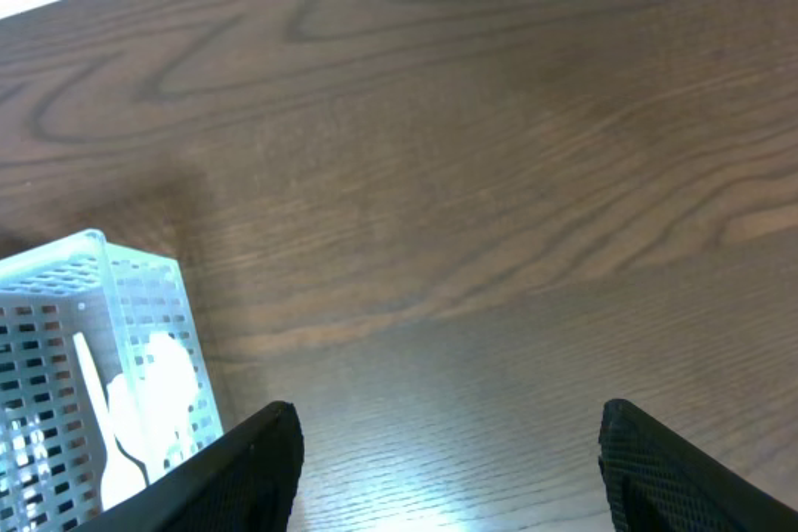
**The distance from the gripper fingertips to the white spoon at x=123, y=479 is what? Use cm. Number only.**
39.5

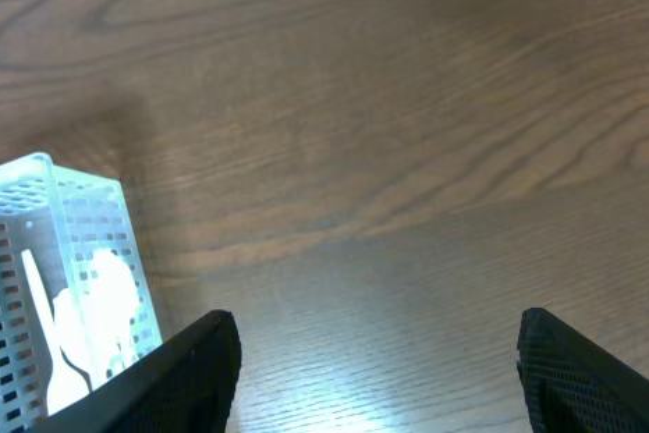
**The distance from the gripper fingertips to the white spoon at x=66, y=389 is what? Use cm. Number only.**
39.8

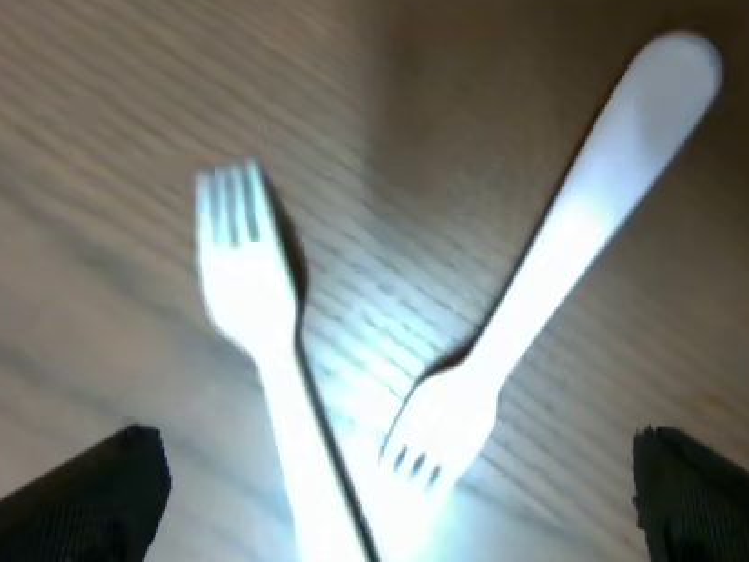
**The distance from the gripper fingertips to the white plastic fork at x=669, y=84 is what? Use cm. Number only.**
11.9

